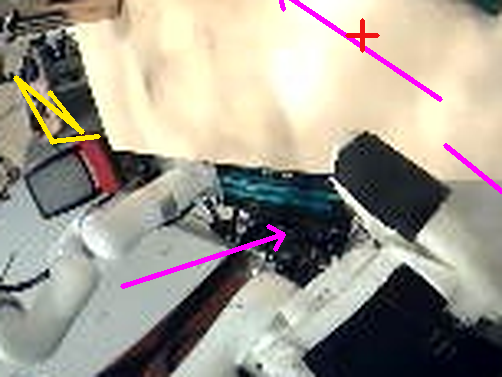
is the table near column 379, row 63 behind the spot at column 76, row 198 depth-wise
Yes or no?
No
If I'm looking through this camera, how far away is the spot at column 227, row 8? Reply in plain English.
About 0.323 m.
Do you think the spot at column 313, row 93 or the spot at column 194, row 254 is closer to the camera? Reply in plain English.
Pretty sure it's the spot at column 313, row 93.
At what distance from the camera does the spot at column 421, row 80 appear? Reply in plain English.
I'd say 0.244 m.
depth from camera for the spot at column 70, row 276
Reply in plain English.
I'd say 0.400 m.
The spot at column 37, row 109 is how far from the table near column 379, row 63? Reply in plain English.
Roughly 2.061 m.
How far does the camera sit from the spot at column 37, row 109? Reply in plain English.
It's 1.374 m away.
